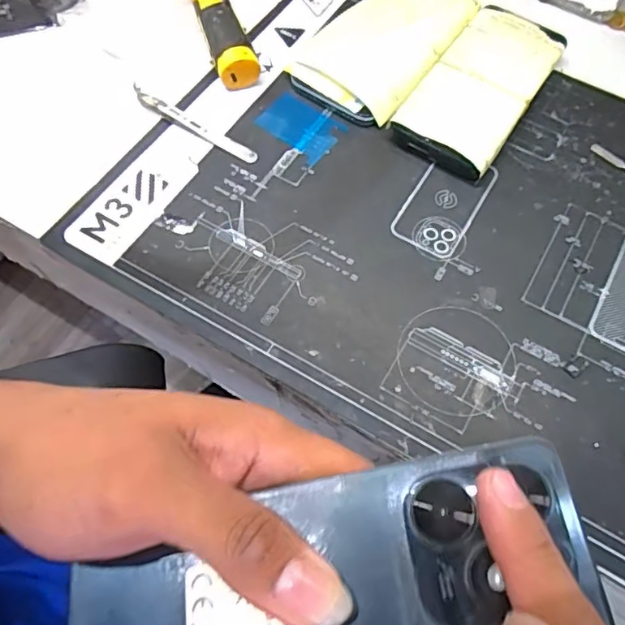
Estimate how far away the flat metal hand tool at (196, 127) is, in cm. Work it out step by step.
Edges: (134, 92), (256, 162)
Physical span parallel to the image plane ≈ 10.3 cm
Apparent span = √((256 - 134)² + (162 - 92)²) = 141 px
Focal length ≈ 550 px
Depth = focal length × physical span / apparent span = 550 × 10.3 / 141 = 40.2 cm
